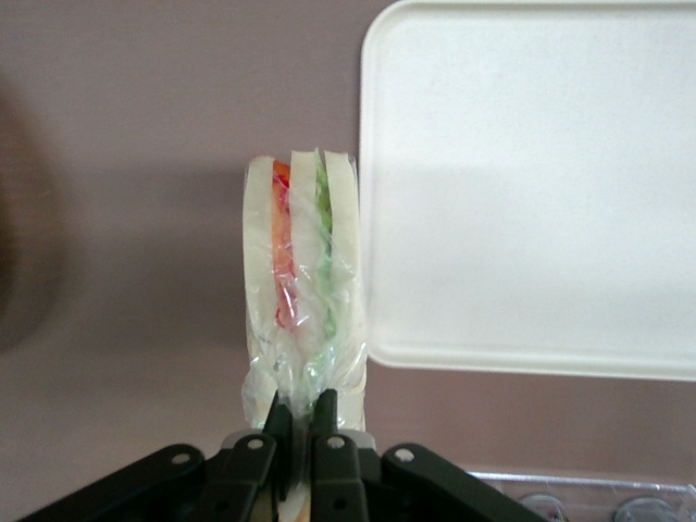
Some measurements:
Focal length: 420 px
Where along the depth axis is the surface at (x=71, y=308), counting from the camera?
14.6 inches.
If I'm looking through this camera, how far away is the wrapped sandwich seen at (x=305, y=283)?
5.9 inches.
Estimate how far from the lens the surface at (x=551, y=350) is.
13.9 inches.
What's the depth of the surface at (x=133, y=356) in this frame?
15.1 inches.
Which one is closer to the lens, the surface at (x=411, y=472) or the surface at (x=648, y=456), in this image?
The surface at (x=411, y=472).
